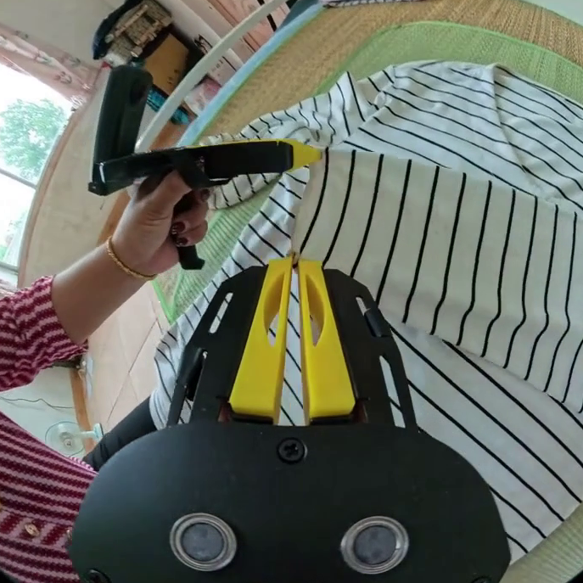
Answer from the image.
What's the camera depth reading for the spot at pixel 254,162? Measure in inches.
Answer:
~6.0 inches
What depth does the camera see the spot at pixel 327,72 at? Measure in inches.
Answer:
~11.0 inches
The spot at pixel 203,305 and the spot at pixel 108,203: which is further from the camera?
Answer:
the spot at pixel 108,203
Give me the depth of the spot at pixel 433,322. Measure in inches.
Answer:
~6.5 inches
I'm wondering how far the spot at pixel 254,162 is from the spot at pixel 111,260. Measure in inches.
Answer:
~6.3 inches
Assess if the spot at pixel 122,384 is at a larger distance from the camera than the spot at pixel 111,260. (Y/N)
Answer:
Y
